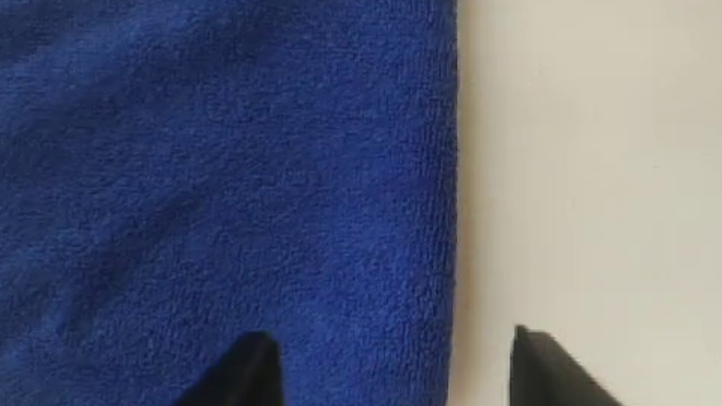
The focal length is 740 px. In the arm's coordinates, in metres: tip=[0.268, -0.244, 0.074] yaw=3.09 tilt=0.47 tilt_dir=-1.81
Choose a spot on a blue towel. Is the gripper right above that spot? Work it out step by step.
Blue towel: pixel (182, 63)
Spot straight below the gripper: (376, 356)
Offset right in the picture ≈ -0.043 m
Offset up in the picture ≈ 0.066 m
Picture right, in the arm's axes = (cos(yaw), sin(yaw)) = (cos(3.09), sin(3.09)) = (-0.999, 0.052)
Picture up, in the arm's axes = (-sin(yaw), cos(yaw)) = (-0.052, -0.999)
Move = offset right · picture right + offset up · picture up = -0.043 · (-0.999, 0.052) + 0.066 · (-0.052, -0.999) = (0.040, -0.068) m
Target = tip + move = (0.268, -0.244) + (0.040, -0.068) = (0.308, -0.312) m
Length of the move = √(0.040² + (-0.068)²) = 0.079 m
Lined up (within 0.02 m)? 0.079 ≥ 0.02, so no
